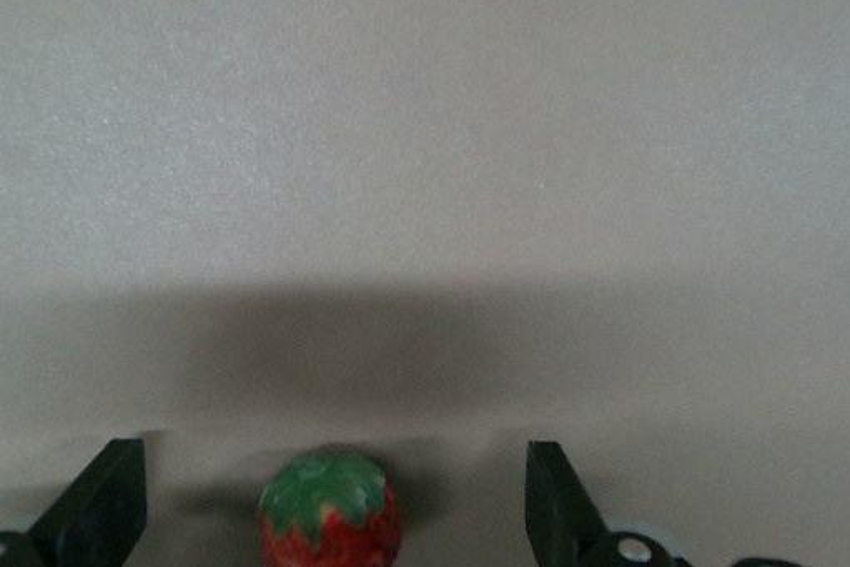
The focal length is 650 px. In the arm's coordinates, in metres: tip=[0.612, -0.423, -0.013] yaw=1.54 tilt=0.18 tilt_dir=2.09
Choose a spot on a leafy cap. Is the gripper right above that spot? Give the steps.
Leafy cap: pixel (323, 486)
Where the gripper would land: (337, 455)
Gap right in the picture ≈ -0.005 m
Gap up in the picture ≈ 0.002 m
Picture right, in the arm's axes = (cos(yaw), sin(yaw)) = (cos(1.54), sin(1.54)) = (0.031, 1.000)
Picture up, in the arm's axes = (-sin(yaw), cos(yaw)) = (-1.000, 0.031)
Move = gap right × picture right + gap up × picture up = -0.005 × (0.031, 1.000) + 0.002 × (-1.000, 0.031) = (-0.002, -0.005) m
Target = tip + move = (0.612, -0.423) + (-0.002, -0.005) = (0.610, -0.428) m
Length of the move = √((-0.002)² + (-0.005)²) = 0.005 m
Lined up (within 0.02 m)? 0.005 < 0.02, so yes
